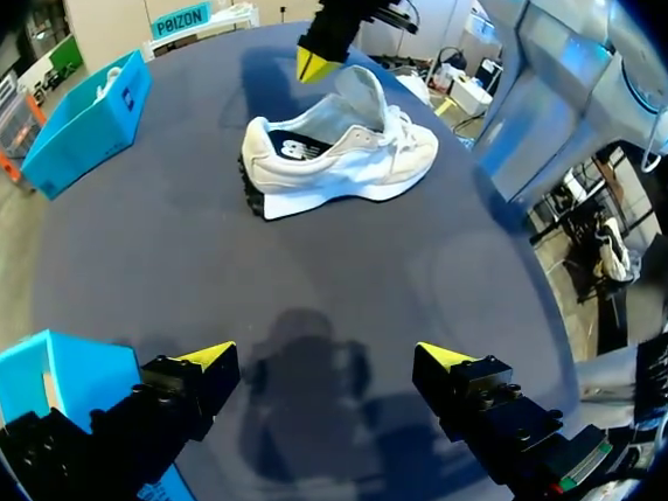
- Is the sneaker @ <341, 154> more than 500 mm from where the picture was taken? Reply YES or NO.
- NO
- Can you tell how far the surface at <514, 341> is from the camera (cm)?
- 27.4 cm
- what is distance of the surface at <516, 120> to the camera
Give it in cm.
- 47.3 cm
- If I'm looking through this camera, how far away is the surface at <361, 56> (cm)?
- 55.5 cm
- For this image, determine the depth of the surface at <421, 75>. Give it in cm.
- 189.5 cm
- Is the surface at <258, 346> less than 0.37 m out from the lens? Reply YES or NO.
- YES
